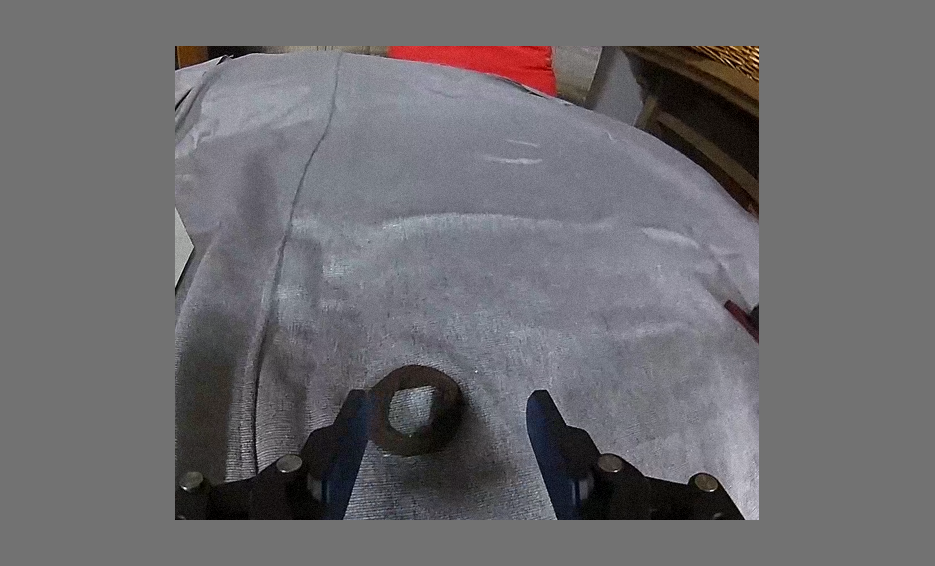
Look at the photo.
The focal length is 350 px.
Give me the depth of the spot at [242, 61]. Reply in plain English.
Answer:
Looks like 41 cm.
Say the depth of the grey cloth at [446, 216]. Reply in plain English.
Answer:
It's 26 cm away.
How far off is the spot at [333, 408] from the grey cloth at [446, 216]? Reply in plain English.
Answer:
Roughly 17 cm in a straight line.
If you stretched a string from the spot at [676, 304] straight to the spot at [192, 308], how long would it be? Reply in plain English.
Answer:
Around 33 cm, point to point.
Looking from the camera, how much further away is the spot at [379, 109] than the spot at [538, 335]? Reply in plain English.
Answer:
Just about 25 cm.
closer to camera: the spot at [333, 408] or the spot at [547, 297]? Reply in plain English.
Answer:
The spot at [333, 408], by the look of it.
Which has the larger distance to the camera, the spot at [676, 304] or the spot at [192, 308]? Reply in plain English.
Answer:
The spot at [676, 304] is further away.
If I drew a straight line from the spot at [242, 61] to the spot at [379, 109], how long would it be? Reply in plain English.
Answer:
29 cm
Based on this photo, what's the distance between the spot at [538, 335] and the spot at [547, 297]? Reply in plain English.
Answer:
That's roughly 3 cm.
